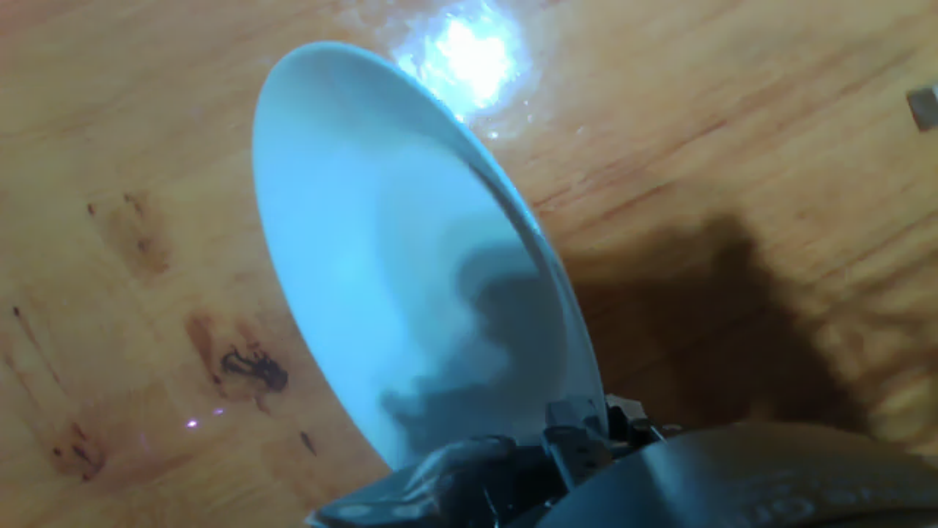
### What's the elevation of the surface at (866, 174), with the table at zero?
It's 0.000 m up.

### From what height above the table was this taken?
The camera is at 0.325 m.

